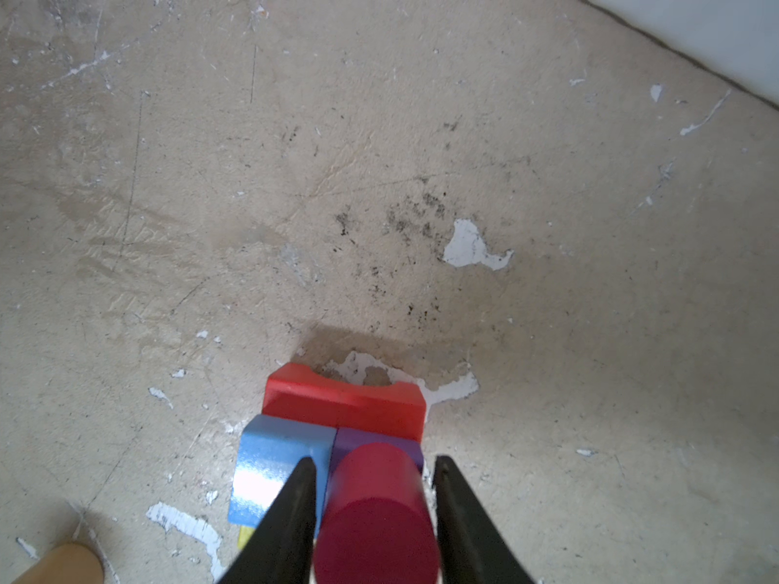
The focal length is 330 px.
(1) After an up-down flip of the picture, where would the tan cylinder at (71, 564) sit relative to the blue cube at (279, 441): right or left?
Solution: Left
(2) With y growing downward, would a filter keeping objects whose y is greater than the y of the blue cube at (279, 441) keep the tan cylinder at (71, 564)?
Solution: Yes
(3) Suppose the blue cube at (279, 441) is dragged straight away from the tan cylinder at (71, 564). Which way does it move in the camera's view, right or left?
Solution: Right
